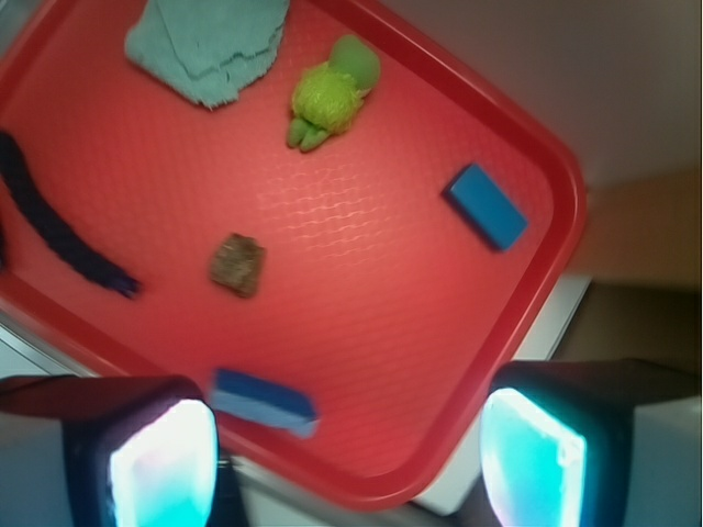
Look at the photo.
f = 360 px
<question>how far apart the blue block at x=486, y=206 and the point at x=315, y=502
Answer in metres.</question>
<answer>0.254 meters or so.</answer>
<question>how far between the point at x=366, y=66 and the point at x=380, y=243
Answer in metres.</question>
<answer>About 0.120 meters.</answer>
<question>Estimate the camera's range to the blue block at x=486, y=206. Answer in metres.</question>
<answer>Somewhere near 0.266 meters.</answer>
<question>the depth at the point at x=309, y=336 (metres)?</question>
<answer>I'd estimate 0.264 meters.</answer>
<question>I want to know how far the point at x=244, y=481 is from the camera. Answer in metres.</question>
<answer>It's about 0.253 meters away.</answer>
